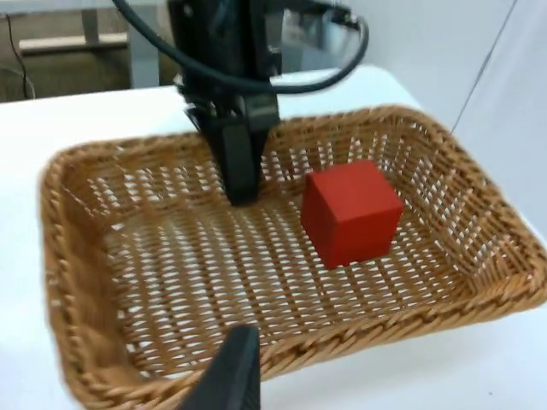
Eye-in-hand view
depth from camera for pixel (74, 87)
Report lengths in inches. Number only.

81.8

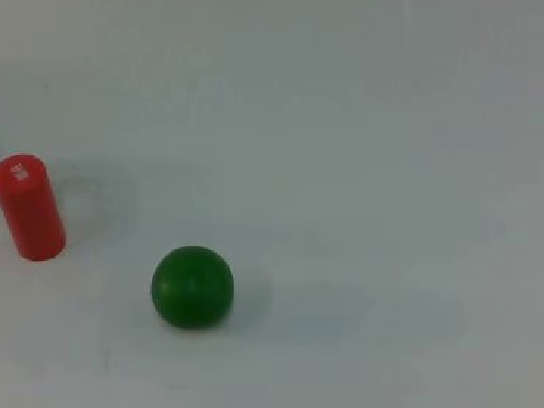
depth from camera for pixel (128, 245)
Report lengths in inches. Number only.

20.2

